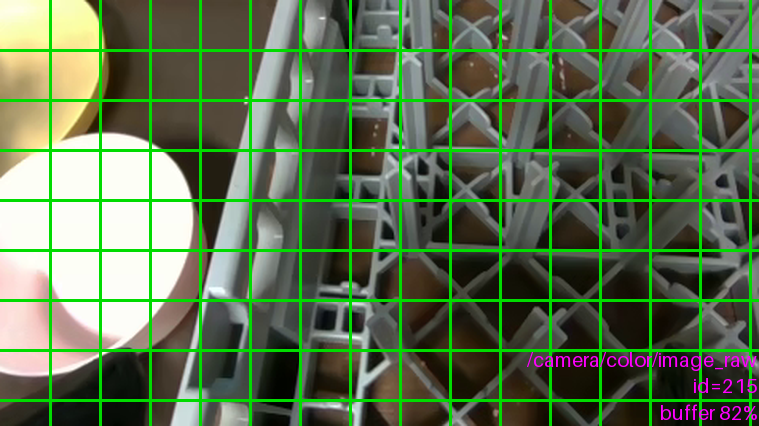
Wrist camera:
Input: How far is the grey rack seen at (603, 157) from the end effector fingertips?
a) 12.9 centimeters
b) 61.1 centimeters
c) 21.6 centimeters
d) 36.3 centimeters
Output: c
